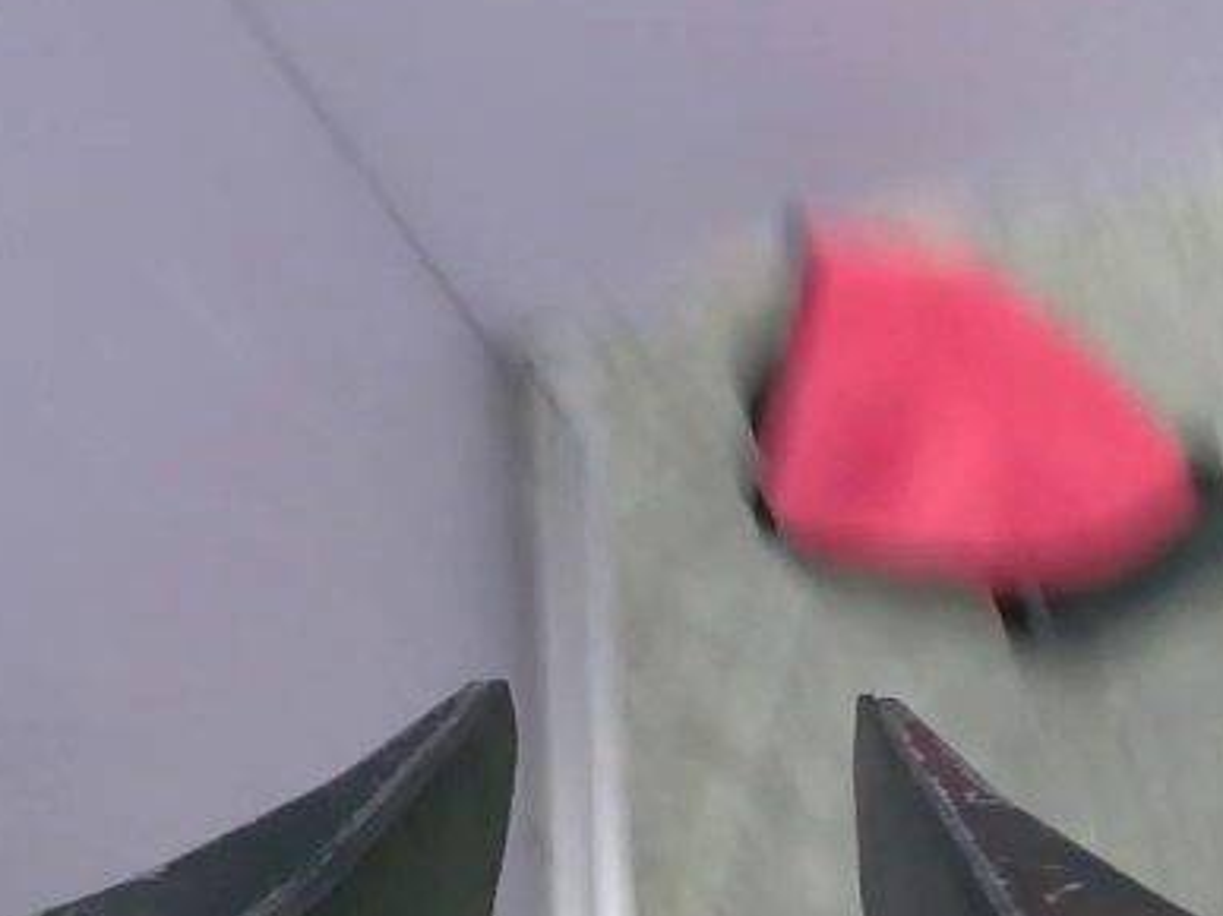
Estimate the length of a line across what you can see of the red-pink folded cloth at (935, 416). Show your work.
Real size ≈ 17.0 cm
Edge pixels: (776, 374), (1194, 487)
Size in the image = √((1194 - 776)² + (487 - 374)²) = 433 px
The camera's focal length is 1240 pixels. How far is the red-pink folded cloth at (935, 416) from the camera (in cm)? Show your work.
Depth = focal length × real size / size in the image = 1240 × 17.0 / 433 = 48.7 cm
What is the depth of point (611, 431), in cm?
59.3
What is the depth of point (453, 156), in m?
0.553
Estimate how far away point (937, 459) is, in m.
0.500
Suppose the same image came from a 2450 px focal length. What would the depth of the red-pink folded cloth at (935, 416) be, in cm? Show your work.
Depth = focal length × real size / size in the image = 2450 × 17.0 / 433 = 96.2 cm
